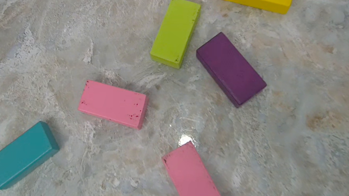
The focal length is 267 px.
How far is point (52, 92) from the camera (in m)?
0.274
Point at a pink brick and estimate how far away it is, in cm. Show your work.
Position in the image: (196, 187)
Edge pixels: (179, 195), (211, 178)
Size in the image = sqrt((211 - 179)**2 + (195 - 178)**2) = 36 px
Physical size ~ 2.9 cm
Distance from the camera = focal length * physical size / size in the image = 267 * 2.9 / 36 = 21.5 cm
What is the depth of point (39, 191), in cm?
24.9
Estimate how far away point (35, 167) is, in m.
0.250
